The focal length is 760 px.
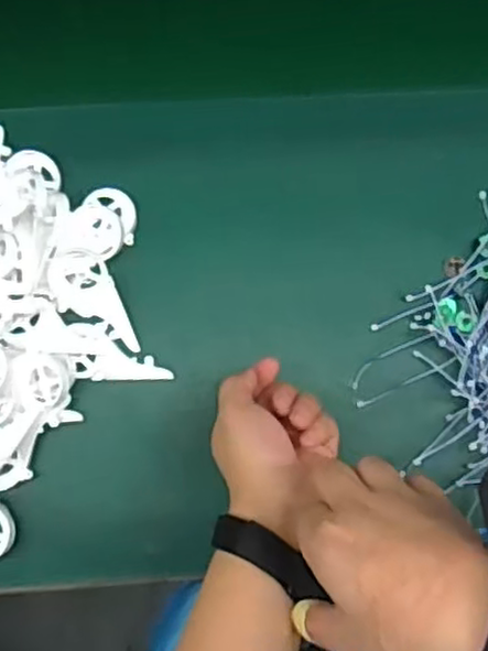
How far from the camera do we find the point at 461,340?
0.599 meters

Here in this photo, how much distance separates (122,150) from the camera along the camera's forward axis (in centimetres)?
62.7

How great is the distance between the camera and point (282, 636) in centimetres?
40.9

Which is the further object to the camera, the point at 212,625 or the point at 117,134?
the point at 117,134

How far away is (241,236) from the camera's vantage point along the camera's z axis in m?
0.633

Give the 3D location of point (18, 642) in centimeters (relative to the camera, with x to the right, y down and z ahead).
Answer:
(-39.6, 55.8, 133.9)

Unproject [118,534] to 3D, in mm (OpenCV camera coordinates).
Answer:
(-99, 167, 605)

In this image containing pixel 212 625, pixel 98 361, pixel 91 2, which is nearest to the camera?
pixel 212 625

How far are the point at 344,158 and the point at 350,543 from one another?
36.7 cm

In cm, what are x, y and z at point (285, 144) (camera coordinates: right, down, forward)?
(3.5, -15.0, 63.1)

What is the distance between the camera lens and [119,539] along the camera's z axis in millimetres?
605

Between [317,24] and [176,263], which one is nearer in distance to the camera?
[176,263]

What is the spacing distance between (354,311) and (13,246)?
276 millimetres

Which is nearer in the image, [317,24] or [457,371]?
[457,371]

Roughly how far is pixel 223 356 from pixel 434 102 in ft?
0.906

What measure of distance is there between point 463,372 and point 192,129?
29.7cm

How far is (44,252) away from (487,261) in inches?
14.04

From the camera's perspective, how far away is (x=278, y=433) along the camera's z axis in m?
0.485

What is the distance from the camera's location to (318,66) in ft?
2.865

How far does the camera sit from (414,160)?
632mm

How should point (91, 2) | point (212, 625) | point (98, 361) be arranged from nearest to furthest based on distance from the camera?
point (212, 625) < point (98, 361) < point (91, 2)

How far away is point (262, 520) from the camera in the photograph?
443mm

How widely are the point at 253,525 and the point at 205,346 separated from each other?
21.5 cm
